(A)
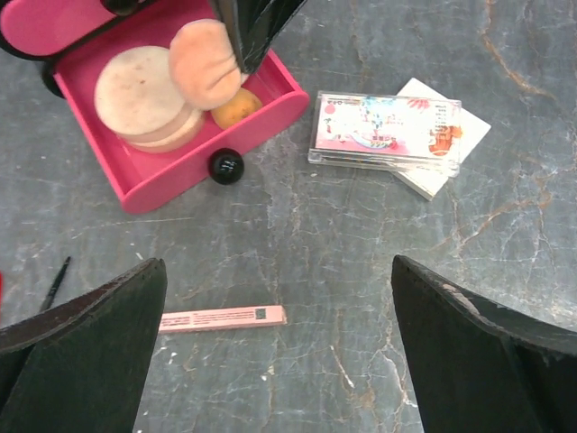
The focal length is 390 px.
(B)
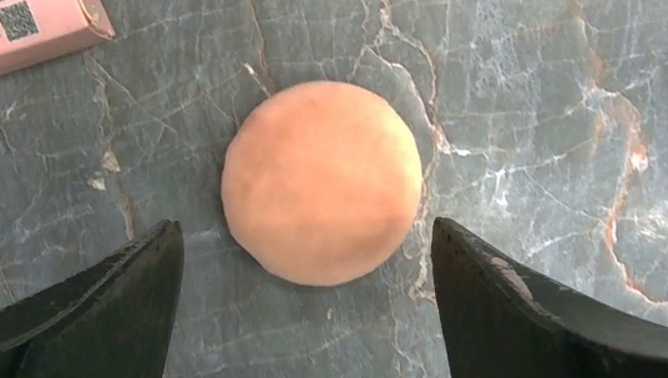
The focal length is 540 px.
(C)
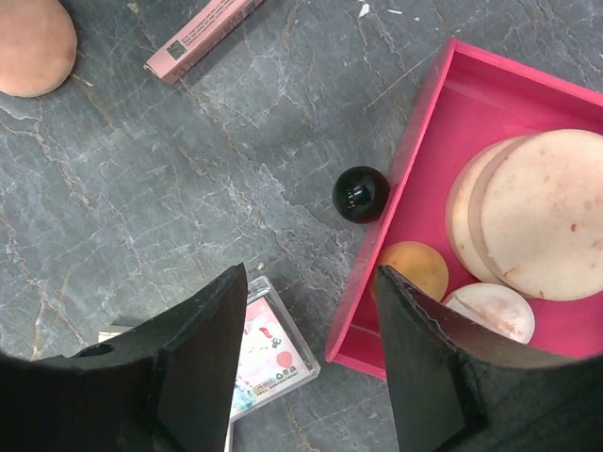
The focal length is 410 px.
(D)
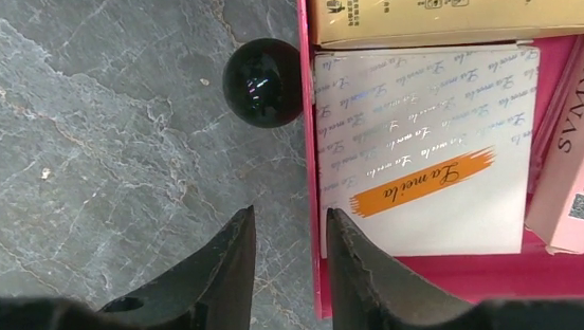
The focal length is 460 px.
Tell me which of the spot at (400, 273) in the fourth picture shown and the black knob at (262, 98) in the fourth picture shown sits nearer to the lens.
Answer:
The spot at (400, 273) in the fourth picture shown
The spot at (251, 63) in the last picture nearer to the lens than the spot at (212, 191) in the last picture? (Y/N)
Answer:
Y
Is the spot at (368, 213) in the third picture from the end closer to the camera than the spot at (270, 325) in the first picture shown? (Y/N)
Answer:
Y
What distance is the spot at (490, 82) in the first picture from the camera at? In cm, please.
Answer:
34.6 centimeters
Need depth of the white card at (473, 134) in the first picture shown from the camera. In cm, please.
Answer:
31.8 centimeters
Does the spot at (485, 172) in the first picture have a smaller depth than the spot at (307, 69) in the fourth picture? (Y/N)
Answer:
N
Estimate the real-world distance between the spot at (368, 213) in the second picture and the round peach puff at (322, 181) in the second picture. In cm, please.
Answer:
1.7 centimeters
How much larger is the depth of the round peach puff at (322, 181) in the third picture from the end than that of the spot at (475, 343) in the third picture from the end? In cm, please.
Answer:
4.2 centimeters
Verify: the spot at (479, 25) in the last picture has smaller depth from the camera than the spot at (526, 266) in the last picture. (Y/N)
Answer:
Y
